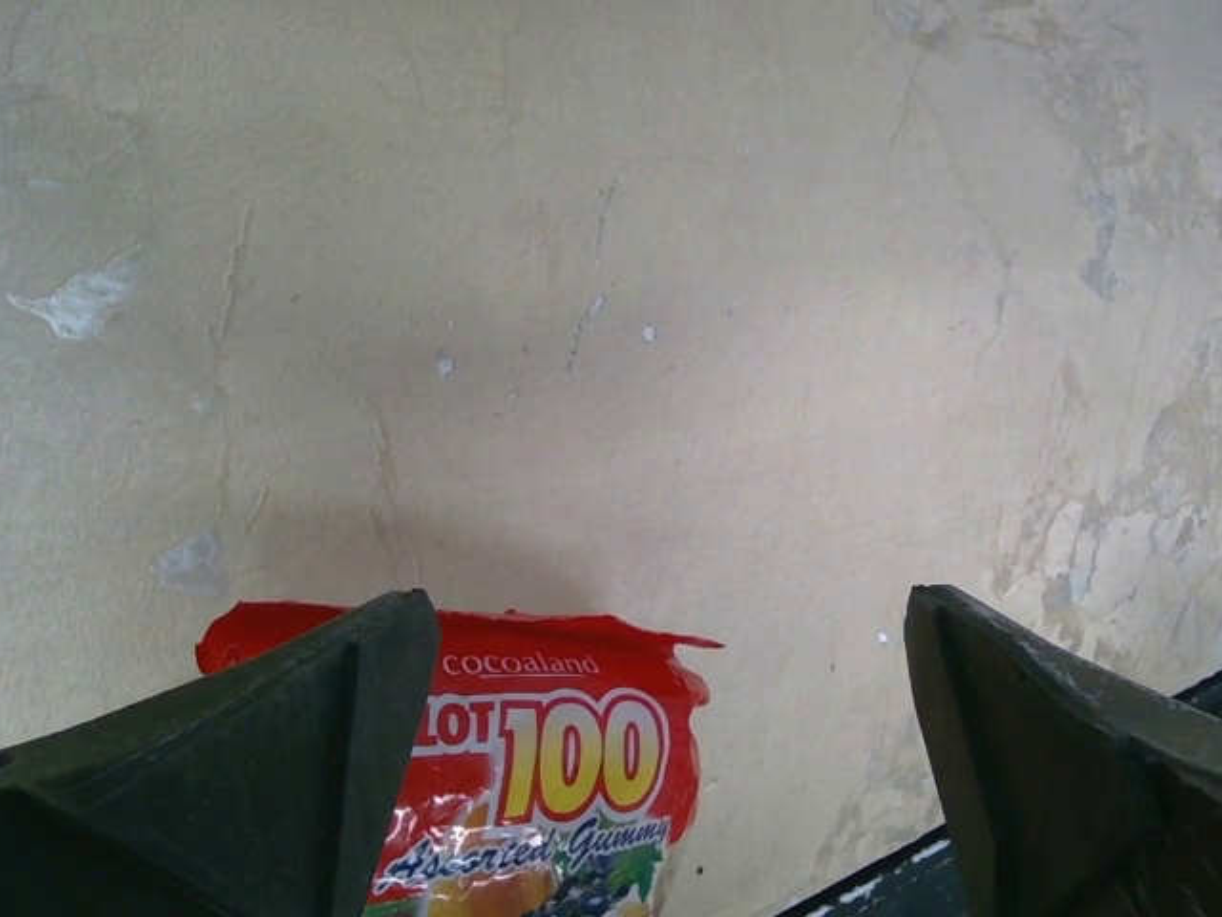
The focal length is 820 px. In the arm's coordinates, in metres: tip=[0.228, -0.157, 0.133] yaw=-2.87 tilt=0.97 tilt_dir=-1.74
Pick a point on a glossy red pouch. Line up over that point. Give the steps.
Glossy red pouch: at (548, 793)
Going straight down, the gripper lands at: (469, 550)
Error right in the image ≈ -0.004 m
Error up in the image ≈ -0.049 m
Image right, in the arm's axes = (cos(yaw), sin(yaw)) = (cos(-2.87), sin(-2.87)) = (-0.963, -0.268)
Image up, in the arm's axes = (-sin(yaw), cos(yaw)) = (0.268, -0.963)
Move = error right × image right + error up × image up = -0.004 × (-0.963, -0.268) + (-0.049) × (0.268, -0.963) = (-0.009, 0.048) m
New position = tip + move = (0.228, -0.157) + (-0.009, 0.048) = (0.219, -0.109) m
Distance to move = √((-0.009)² + 0.048²) = 0.049 m
Lined up before the move (within 0.02 m)? 0.049 ≥ 0.02, so no
